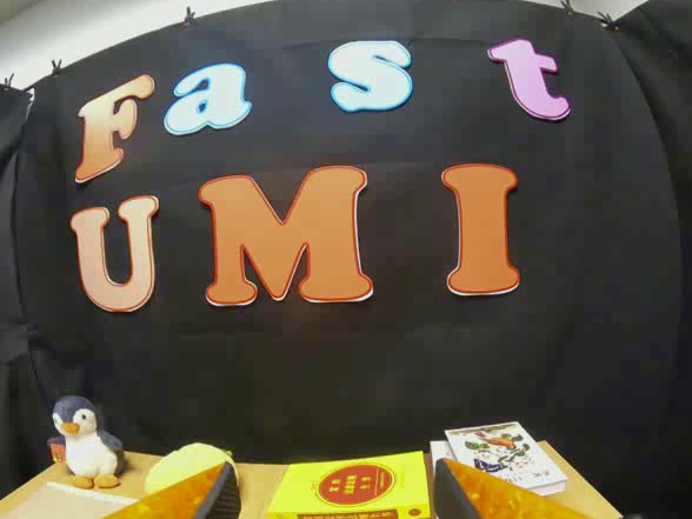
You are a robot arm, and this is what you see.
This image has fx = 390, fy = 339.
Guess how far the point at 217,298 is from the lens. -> ~31 inches.
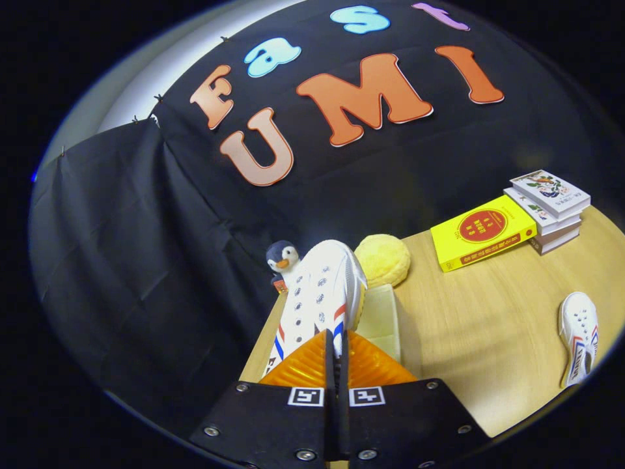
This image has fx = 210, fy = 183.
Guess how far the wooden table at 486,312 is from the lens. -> ~11 inches.
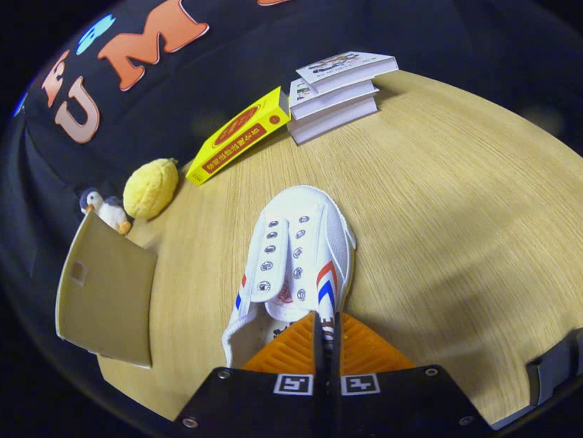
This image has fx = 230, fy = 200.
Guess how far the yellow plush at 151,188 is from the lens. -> ~18 inches.
